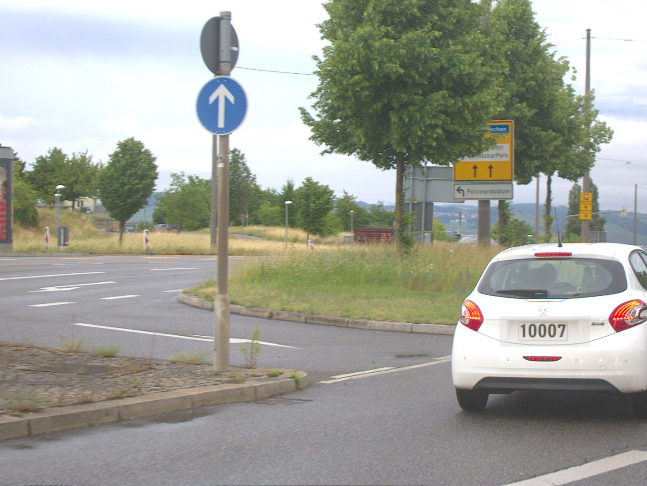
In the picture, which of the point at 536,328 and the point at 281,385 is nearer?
the point at 536,328

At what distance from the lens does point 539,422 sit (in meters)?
11.4

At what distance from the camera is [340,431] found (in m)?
11.1

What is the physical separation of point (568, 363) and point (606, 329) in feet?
1.31

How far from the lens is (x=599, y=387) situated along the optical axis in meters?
10.7

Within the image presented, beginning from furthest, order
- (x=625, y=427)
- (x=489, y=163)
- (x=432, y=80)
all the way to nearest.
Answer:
1. (x=489, y=163)
2. (x=432, y=80)
3. (x=625, y=427)

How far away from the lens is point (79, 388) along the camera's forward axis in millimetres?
12370

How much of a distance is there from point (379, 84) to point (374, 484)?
2541cm

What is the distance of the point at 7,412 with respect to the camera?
1088cm

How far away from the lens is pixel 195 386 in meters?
12.9

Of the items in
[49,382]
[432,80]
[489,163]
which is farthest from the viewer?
[489,163]

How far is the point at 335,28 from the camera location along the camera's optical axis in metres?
36.4

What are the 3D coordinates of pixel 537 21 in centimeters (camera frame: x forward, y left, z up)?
(4956, -765, 784)

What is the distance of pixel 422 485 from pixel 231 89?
20.7 ft

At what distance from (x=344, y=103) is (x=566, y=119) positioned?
52.4 ft

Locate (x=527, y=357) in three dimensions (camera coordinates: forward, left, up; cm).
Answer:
(1087, -160, -89)

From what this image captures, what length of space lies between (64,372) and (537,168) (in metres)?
36.8

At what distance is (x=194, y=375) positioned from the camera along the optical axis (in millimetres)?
13769

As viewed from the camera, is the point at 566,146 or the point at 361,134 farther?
the point at 566,146

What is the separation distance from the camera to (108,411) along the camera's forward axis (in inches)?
441

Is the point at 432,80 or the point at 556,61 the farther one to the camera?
the point at 556,61

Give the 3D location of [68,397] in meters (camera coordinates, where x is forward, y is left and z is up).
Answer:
(11.62, 2.14, -1.29)

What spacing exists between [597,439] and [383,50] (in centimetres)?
2400
